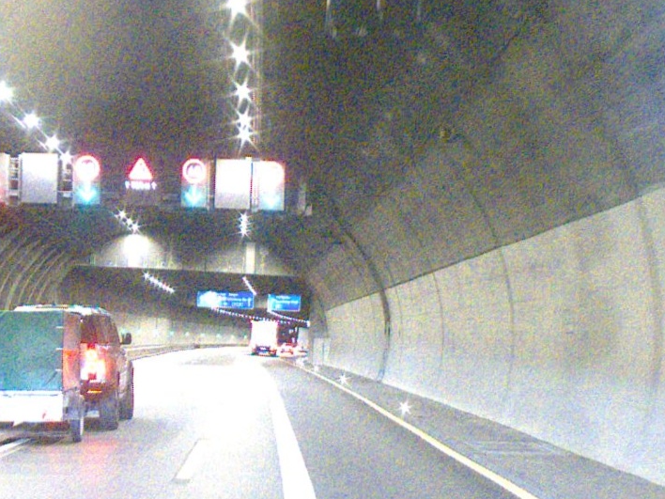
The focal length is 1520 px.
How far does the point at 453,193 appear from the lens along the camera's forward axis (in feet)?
97.2

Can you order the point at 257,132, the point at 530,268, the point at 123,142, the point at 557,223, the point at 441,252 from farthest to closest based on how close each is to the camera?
the point at 123,142, the point at 257,132, the point at 441,252, the point at 530,268, the point at 557,223

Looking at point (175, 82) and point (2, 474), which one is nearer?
point (2, 474)

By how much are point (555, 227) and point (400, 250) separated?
20271mm

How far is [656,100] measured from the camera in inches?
599

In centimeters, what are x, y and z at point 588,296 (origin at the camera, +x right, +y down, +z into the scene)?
(351, 62, 2087)

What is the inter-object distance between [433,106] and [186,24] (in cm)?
929

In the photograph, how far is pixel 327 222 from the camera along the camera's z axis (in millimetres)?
55674

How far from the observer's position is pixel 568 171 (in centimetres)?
2002

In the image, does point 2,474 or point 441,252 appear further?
point 441,252

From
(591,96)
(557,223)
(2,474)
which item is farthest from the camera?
(557,223)

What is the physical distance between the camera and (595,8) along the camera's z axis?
15169 mm

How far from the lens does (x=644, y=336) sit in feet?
58.7

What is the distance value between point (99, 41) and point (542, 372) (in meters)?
16.9

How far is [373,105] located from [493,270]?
158 inches

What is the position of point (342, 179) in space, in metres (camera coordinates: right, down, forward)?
(0.28, -1.87, 43.29)

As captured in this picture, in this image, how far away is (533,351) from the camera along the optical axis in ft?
82.6

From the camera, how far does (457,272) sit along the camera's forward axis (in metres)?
33.3

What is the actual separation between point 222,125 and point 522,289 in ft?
77.7

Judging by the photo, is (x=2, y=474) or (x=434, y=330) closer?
(x=2, y=474)

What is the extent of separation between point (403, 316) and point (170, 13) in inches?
672

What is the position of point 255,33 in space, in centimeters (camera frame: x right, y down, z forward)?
(-150, -401, 2981)

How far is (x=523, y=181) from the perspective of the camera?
22.8 m
